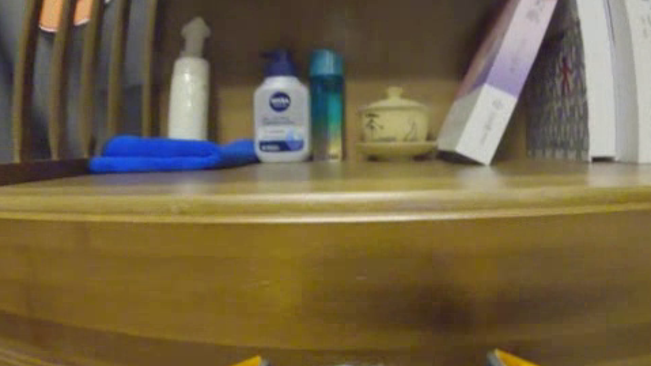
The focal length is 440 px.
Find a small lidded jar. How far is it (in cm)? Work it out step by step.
Location: (396, 120)
Edges: (362, 123), (430, 123)
Size in the image = 430 - 362 = 68 px
Physical size ≈ 6.9 cm
Distance = focal length · physical size / size in the image = 440 · 6.9 / 68 = 44.6 cm
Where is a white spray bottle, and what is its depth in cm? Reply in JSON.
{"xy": [190, 87], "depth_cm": 47.2}
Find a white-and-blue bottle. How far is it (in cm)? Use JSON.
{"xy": [283, 113], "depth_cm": 47.4}
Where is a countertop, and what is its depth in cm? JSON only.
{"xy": [367, 189], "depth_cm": 17.1}
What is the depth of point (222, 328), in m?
0.15
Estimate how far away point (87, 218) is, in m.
0.15
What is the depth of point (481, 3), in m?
0.51
